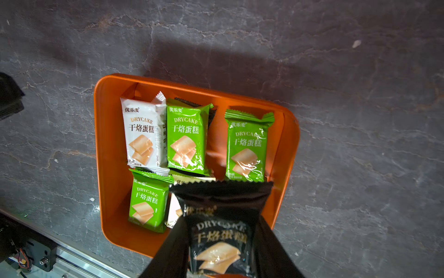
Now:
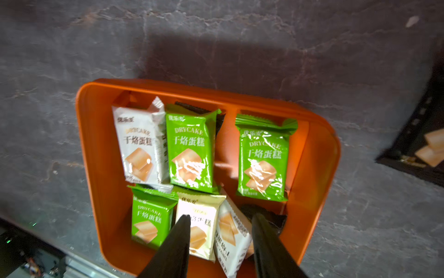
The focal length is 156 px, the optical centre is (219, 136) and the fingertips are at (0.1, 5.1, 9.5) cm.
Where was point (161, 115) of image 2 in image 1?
[163, 107]
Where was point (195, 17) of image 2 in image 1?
[194, 29]
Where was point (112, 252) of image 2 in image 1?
[110, 232]
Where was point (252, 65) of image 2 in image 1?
[240, 70]
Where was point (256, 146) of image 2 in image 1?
[241, 136]
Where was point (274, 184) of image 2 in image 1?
[256, 169]
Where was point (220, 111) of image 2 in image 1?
[212, 105]
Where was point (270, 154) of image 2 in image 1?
[253, 142]
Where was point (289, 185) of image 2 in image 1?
[268, 171]
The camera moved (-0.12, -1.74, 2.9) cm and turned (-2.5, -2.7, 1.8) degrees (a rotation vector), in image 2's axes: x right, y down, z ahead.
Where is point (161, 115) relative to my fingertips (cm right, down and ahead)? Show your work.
Match in image 1: (163, 107)
Lens distortion: small
Corrected for the turn = (163, 107) rotated by (2.5, 2.7, -1.8) degrees = (170, 102)
Disparity in y = 102 − 115 = -13 px
Pixels from centre = 102 − 136 = -34 px
Depth = (focal length × move down − pixels from centre × move ahead) / disparity = (156 × (-1.74) − (-34) × 2.9) / (-13) = (-271.44 − (-98.6)) / (-13) = -172.84 / (-13) = 13.3 cm
Right of the camera ≈ -4.9 cm
Down from the camera ≈ -1.6 cm
Offset = (right, down, depth) − fingertips = (-4.9, -1.6, 13.3) − (0.1, 5.1, 9.5) = (-5.0, -6.7, 3.8) cm
Between the fingers? no
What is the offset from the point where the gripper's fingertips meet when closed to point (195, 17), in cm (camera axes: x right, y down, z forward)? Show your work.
Match in image 1: (194, 29)
Lens distortion: small
Corrected for the turn = (194, 29) rotated by (2.5, 2.7, -1.8) degrees = (197, 20)
Disparity in y = 20 − 17 = 3 px, too small to triangulate
Depth ≈ 13.8 cm
Right of the camera ≈ -2.1 cm
Down from the camera ≈ -9.8 cm
Offset = (right, down, depth) − fingertips = (-2.1, -9.8, 13.8) − (0.1, 5.1, 9.5) = (-2.2, -14.9, 4.3) cm
Between the fingers? no
